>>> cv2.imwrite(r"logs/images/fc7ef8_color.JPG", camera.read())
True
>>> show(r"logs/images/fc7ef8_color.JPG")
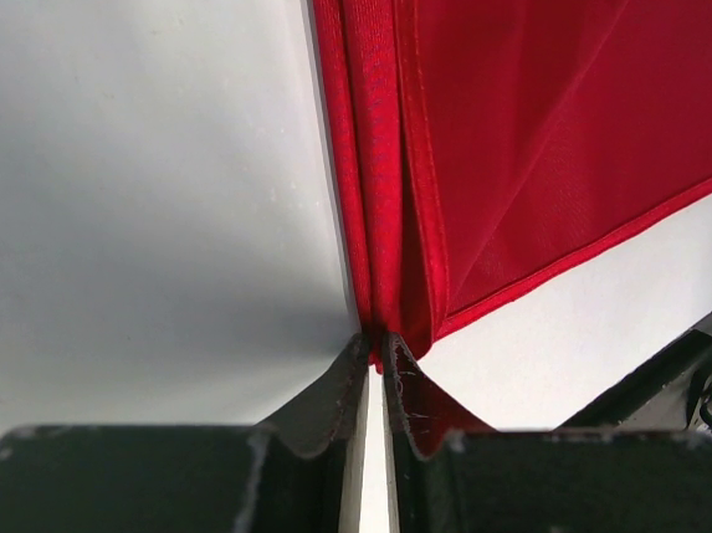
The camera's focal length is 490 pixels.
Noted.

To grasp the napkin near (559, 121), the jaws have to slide right.
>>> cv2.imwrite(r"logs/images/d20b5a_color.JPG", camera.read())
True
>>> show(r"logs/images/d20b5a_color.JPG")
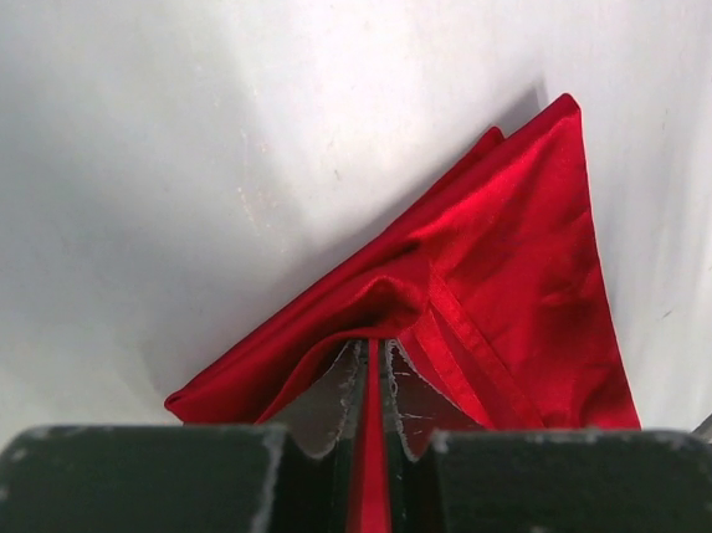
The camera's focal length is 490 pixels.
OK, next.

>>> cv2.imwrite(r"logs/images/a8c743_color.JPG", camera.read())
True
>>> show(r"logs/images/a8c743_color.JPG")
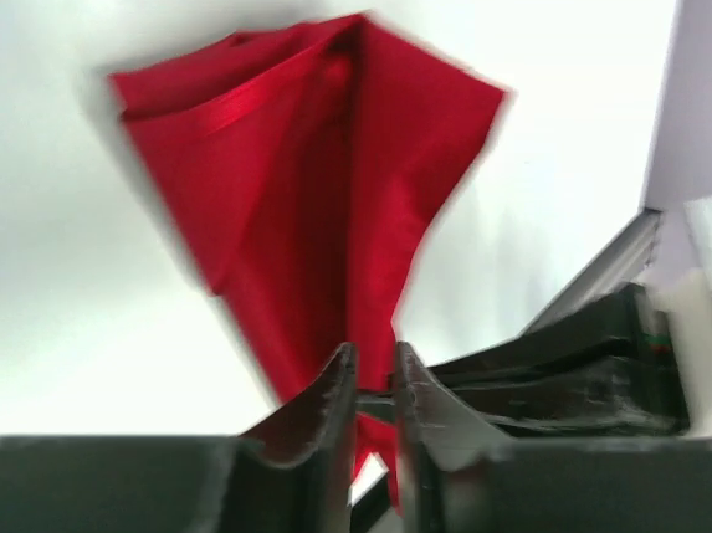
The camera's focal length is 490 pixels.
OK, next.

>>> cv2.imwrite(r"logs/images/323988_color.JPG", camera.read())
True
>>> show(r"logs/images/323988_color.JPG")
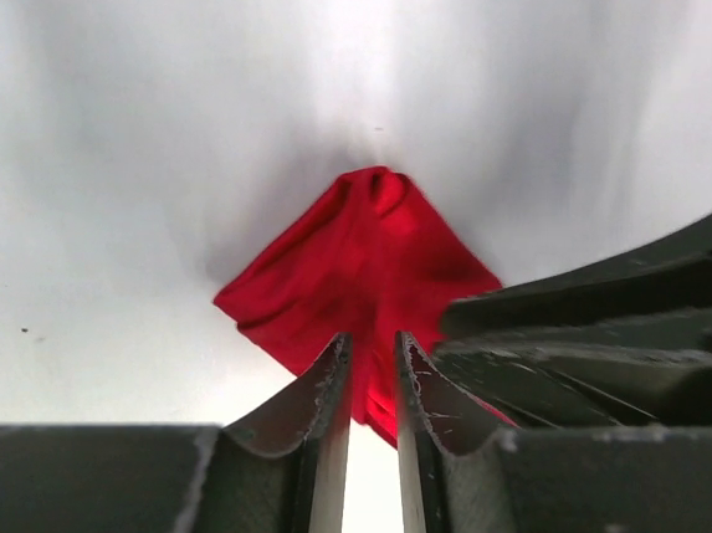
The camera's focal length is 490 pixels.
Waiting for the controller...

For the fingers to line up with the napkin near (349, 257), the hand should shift 0.3 inches to the left.
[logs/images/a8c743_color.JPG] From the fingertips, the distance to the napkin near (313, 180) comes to 3.1 inches.
